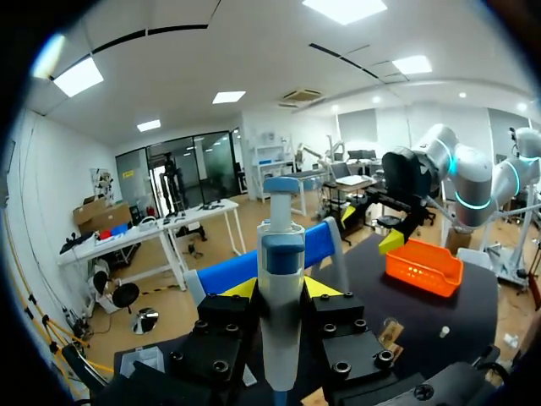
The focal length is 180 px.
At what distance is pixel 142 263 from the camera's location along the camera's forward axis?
2174mm

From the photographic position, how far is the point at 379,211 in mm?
3061

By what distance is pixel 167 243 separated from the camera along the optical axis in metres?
1.53

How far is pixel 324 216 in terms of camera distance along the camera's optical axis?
9.938ft

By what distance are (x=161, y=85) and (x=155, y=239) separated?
2898 millimetres

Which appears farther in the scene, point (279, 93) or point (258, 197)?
point (258, 197)

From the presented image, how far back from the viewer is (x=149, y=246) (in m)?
2.75

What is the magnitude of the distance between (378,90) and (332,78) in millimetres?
1123

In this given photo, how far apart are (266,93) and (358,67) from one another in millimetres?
2030

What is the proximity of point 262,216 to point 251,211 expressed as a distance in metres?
0.52

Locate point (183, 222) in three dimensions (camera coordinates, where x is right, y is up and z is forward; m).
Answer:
(-0.898, -0.105, 1.509)

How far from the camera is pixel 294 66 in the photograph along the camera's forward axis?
2114 mm

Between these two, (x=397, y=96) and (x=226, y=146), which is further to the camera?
(x=226, y=146)

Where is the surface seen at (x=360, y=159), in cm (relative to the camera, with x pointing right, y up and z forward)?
(266.3, 170.8, 528.0)

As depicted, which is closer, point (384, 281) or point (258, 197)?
point (384, 281)

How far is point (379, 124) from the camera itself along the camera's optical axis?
4.37 m

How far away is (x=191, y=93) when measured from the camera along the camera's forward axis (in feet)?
8.01
